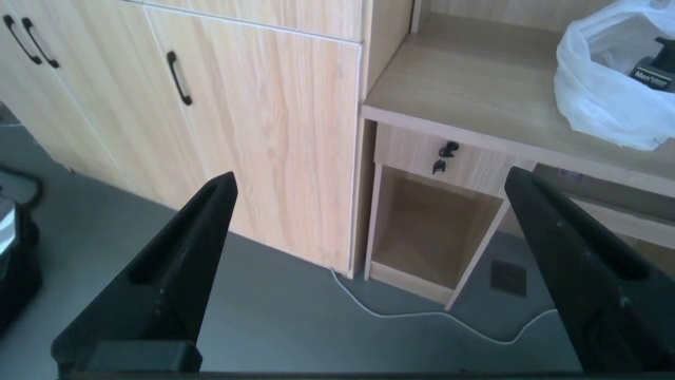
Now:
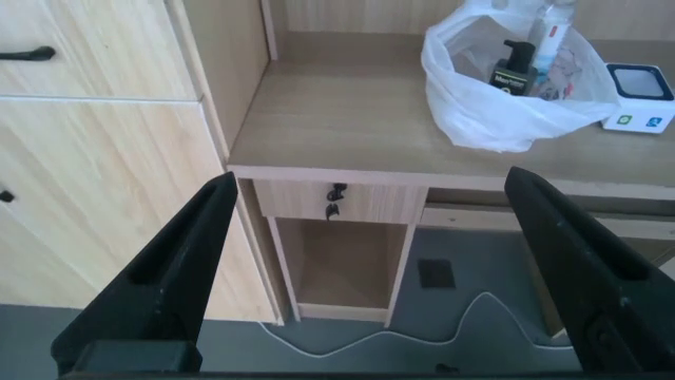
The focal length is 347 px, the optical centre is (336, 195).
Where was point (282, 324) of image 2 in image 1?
[351, 277]
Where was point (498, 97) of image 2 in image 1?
[634, 89]
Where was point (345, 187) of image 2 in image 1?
[457, 147]
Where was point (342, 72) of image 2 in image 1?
[473, 52]
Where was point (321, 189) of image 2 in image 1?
[435, 144]
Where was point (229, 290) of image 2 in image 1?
[319, 228]
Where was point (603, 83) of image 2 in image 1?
out of view
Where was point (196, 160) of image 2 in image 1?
[338, 97]
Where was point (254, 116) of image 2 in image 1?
[389, 73]
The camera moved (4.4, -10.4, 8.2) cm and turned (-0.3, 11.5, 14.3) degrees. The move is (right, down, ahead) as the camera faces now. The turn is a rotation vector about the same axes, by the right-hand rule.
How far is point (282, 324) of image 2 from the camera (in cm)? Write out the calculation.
In image 1: (351, 277)
Lens distortion: small
Corrected for the turn = (351, 277) rotated by (0.3, -11.5, -14.3) degrees = (301, 278)
Parallax in y = 278 - 324 = -46 px
Pixels from centre = 278 - 195 = 83 px
Depth = (focal length · move down - pixels from centre · move ahead) / parallax = (347 · (-10.4) - 83 · 8.2) / (-46) = (-3608.8 - 680.6) / (-46) = -4289.4 / (-46) = 93.2 cm
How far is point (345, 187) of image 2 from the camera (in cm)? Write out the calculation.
In image 1: (457, 147)
Lens distortion: small
Corrected for the turn = (457, 147) rotated by (0.3, -11.5, -14.3) degrees = (369, 129)
Parallax in y = 129 - 187 = -58 px
Pixels from centre = 129 - 195 = -66 px
Depth = (focal length · move down - pixels from centre · move ahead) / parallax = (347 · (-10.4) - (-66) · 8.2) / (-58) = (-3608.8 - (-541.2)) / (-58) = -3067.6 / (-58) = 52.9 cm
